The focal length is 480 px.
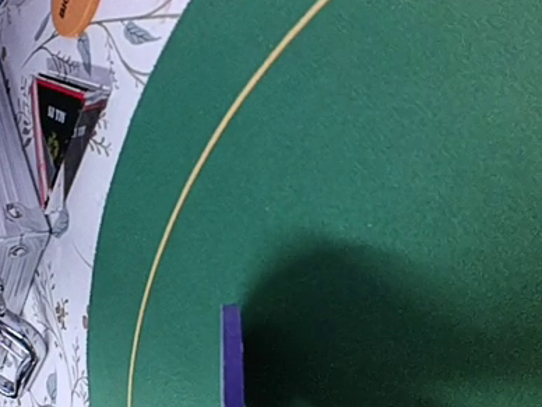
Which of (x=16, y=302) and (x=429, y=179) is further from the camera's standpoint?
(x=16, y=302)

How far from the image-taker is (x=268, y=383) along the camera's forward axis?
11.5 centimetres

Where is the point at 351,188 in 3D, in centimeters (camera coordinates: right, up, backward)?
(1.6, 0.3, -9.6)

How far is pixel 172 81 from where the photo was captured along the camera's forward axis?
13.4 centimetres

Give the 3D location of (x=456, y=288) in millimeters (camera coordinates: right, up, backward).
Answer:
(34, -15, -82)

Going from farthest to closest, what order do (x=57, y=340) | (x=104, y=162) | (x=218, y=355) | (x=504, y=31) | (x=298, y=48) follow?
(x=57, y=340) > (x=104, y=162) > (x=218, y=355) > (x=298, y=48) > (x=504, y=31)

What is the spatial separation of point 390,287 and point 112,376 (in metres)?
0.132

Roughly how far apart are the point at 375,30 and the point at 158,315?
10.8cm

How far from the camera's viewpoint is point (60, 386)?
0.227 metres

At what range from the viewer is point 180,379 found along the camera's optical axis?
14.2 centimetres

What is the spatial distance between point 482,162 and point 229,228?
0.217ft

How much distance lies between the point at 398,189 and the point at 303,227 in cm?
2.5

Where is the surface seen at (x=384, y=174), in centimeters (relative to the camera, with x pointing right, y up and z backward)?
(2.2, 0.6, -9.1)

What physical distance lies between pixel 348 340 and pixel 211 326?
4.6 cm

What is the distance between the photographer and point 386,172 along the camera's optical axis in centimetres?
9.1

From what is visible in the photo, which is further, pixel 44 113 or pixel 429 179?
pixel 44 113

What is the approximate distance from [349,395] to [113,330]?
0.105 m

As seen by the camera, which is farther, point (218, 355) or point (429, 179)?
point (218, 355)

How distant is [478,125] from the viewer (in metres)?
0.077

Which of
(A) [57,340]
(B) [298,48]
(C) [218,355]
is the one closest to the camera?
(B) [298,48]

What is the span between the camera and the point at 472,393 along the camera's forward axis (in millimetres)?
79

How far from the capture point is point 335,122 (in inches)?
3.84

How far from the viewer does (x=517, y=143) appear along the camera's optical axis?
0.238ft
